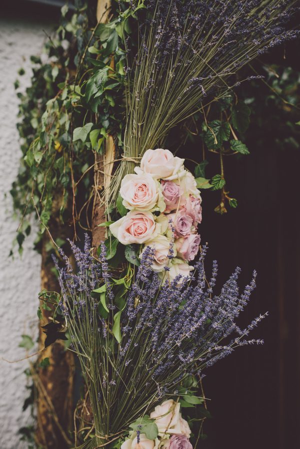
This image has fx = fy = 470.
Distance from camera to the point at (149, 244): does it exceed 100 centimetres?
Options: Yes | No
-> No
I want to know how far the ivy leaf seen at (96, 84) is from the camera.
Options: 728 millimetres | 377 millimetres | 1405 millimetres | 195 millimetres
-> 728 millimetres
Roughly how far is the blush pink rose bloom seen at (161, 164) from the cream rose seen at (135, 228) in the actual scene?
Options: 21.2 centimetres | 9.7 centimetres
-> 9.7 centimetres
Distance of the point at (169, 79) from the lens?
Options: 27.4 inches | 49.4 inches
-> 27.4 inches
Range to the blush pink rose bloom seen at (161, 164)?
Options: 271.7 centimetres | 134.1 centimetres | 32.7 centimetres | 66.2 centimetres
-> 66.2 centimetres
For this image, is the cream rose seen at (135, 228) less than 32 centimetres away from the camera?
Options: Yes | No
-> No
